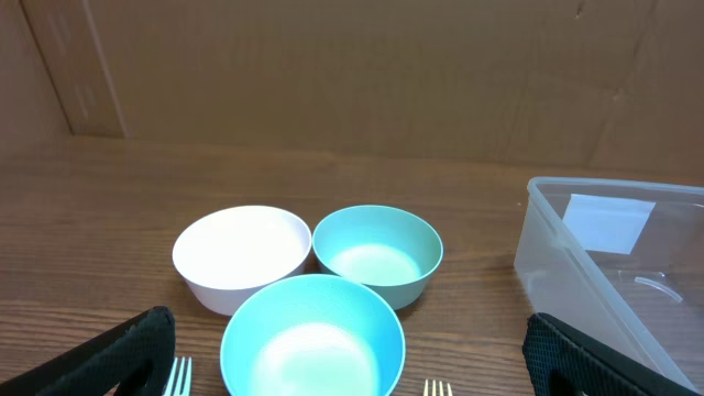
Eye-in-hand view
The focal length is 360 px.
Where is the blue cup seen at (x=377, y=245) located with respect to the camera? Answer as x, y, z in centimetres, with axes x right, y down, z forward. (2.6, 5.0, 38.7)
